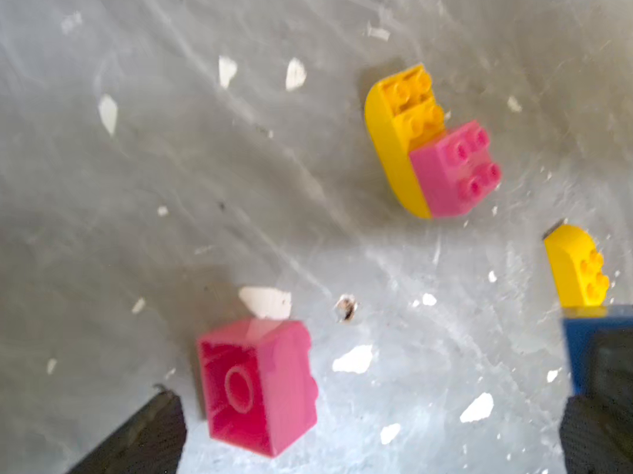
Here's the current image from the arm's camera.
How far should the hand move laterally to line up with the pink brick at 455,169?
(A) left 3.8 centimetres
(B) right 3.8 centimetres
(B) right 3.8 centimetres

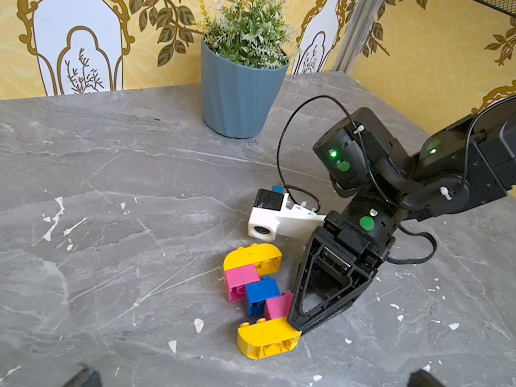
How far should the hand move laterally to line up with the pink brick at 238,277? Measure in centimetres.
left 1.0 centimetres

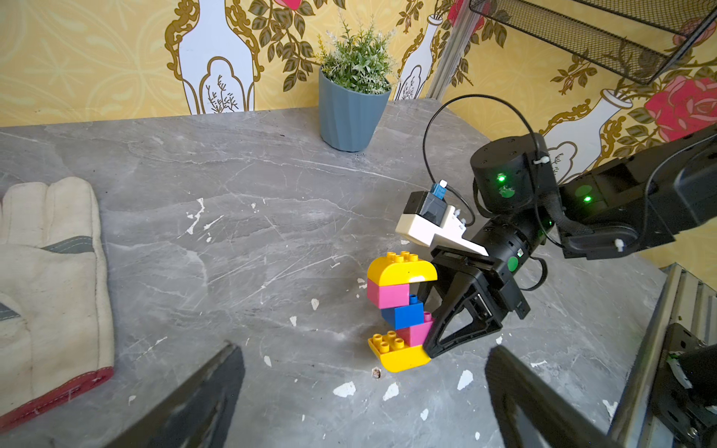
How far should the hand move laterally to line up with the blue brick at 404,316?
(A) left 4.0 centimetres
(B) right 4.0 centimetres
(B) right 4.0 centimetres

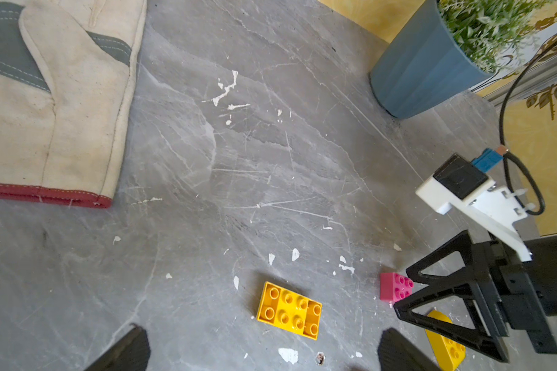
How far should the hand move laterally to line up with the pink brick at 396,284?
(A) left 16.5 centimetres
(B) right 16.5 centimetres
(B) right 16.5 centimetres

